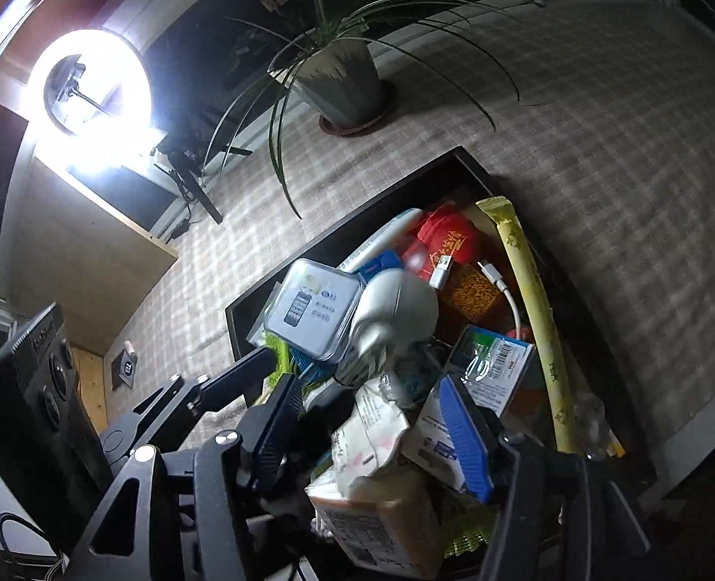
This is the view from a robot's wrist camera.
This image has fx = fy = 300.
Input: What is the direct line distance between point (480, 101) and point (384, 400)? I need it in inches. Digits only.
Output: 14.8
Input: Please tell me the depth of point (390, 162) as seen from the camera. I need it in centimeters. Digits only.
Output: 34.7
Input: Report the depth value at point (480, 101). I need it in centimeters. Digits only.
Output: 31.3
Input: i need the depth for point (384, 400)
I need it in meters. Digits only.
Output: 0.183
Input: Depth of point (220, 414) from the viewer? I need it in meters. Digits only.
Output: 0.365
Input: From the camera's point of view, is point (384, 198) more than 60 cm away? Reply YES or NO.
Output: NO
